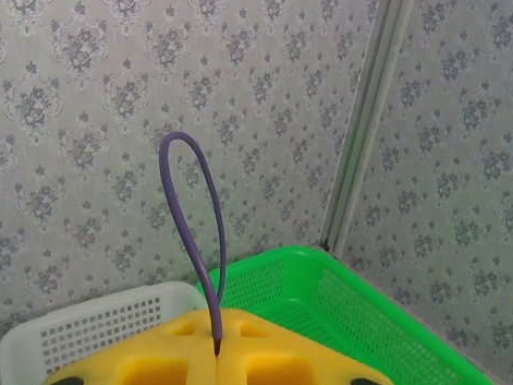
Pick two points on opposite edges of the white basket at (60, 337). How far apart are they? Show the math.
Real span ≈ 24.1 cm
Edge pixels: (1, 383), (167, 282)
Span in the image = √((167 - 1)² + (383 - 282)²) = 194 px
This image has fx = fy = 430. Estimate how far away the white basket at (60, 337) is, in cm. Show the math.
Depth = focal length · real span / span in the image = 430 · 24.1 / 194 = 53.4 cm
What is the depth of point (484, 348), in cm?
72.5
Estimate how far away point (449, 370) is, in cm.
55.6
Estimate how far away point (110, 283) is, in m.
0.681
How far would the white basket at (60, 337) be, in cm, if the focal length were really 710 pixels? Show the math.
Depth = focal length · real span / span in the image = 710 · 24.1 / 194 = 88.2 cm
